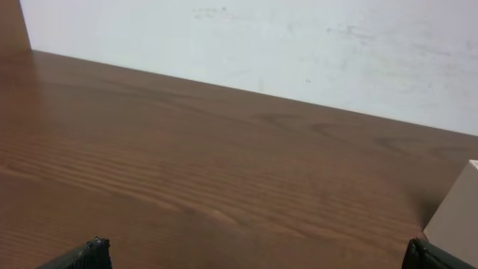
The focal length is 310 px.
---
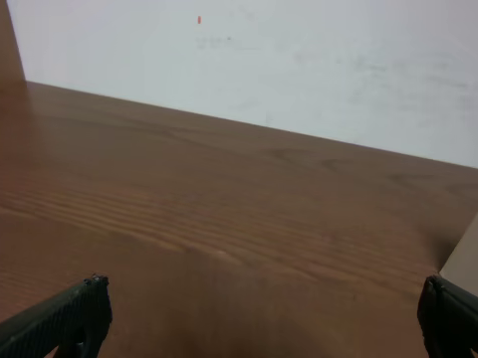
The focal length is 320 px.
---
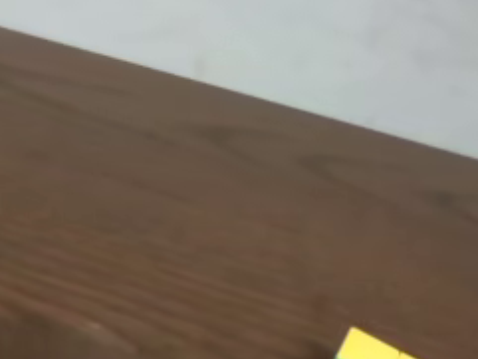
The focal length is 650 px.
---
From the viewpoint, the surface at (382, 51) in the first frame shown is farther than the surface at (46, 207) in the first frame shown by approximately 22.5 cm.
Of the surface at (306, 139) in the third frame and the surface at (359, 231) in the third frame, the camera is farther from the surface at (306, 139) in the third frame.
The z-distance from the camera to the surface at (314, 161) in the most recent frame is 54.6 cm.
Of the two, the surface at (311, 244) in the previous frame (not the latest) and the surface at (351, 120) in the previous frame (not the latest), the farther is the surface at (351, 120) in the previous frame (not the latest).
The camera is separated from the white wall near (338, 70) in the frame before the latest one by 53.8 cm.
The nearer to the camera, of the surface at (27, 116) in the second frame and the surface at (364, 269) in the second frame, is the surface at (364, 269) in the second frame.
